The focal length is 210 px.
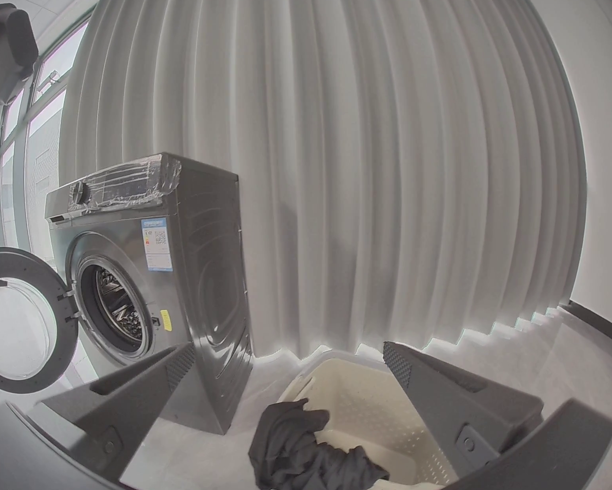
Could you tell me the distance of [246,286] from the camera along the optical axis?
787mm

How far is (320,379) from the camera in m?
0.466

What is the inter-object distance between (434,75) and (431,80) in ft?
0.093

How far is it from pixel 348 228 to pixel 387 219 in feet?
0.524

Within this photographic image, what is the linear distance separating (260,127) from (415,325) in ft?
3.581

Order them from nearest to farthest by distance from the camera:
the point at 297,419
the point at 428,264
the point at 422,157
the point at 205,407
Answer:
the point at 297,419 → the point at 205,407 → the point at 422,157 → the point at 428,264

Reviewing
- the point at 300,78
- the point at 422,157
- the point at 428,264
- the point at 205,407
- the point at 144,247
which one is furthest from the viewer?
the point at 428,264

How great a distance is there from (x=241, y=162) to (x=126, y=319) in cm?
72.5

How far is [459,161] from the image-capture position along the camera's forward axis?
704 millimetres

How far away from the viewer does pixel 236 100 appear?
640 millimetres

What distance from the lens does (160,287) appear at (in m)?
0.370

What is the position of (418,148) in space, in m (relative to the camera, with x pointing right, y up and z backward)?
(0.442, 0.369, -0.702)

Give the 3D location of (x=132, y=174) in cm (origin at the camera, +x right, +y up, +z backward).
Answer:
(-35.1, 14.4, -32.0)

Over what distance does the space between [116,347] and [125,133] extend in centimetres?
92.5

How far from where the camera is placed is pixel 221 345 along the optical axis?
53.6 centimetres

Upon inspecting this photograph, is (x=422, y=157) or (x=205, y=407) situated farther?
(x=422, y=157)

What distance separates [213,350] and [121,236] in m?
0.371

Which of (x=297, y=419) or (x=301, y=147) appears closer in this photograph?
(x=297, y=419)

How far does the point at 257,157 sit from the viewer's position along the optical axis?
72.7 cm

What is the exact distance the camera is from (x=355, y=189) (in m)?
0.719

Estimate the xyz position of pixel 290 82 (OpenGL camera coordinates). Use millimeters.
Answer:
(-45, 592, -625)

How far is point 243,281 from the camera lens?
75.6cm

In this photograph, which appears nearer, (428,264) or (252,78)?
(252,78)
